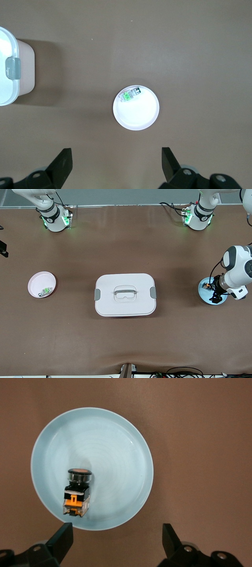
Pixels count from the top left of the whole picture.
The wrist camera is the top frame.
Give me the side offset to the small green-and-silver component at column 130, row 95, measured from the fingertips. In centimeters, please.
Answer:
2.7 centimeters to the right
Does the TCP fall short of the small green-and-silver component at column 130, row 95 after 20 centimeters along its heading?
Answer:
yes
